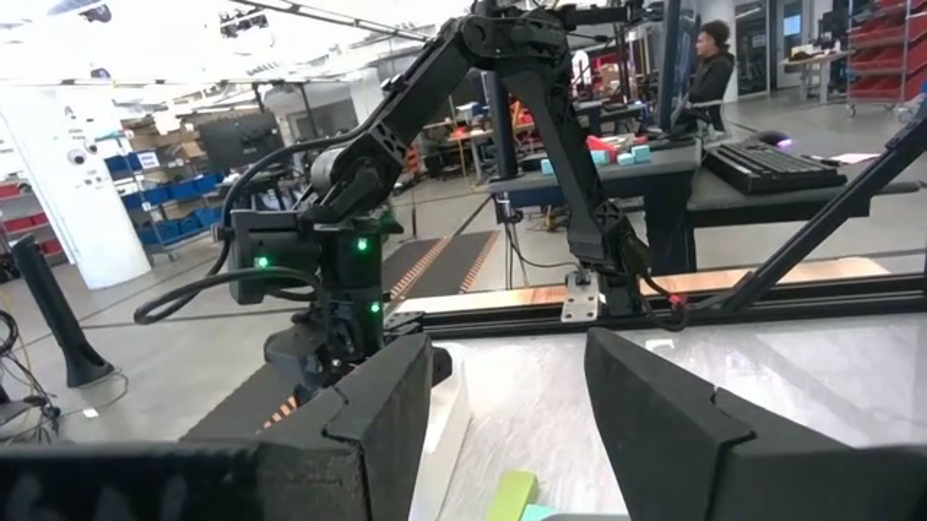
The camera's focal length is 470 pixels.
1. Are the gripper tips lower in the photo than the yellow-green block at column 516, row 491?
No.
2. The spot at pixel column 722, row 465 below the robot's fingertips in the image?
Yes.
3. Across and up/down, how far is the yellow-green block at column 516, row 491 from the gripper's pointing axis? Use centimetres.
It's 3.1 centimetres right and 26.9 centimetres down.
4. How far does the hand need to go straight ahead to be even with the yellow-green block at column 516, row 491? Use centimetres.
Roughly 21.8 centimetres.
